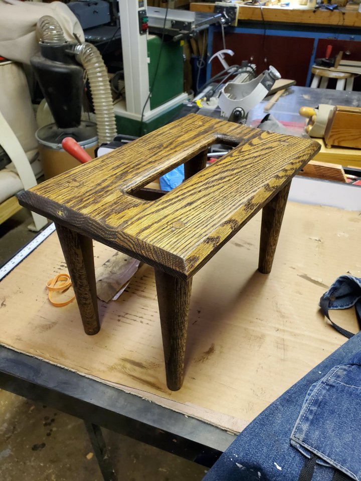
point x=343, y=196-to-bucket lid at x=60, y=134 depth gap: 0.74 meters.
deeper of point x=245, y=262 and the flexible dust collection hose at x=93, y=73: The flexible dust collection hose at x=93, y=73.
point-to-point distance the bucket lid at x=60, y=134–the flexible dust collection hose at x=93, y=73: 0.33 meters.
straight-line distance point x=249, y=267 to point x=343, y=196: 0.42 meters.
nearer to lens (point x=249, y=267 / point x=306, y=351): Point x=306, y=351.
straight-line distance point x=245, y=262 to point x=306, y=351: 0.33 meters.
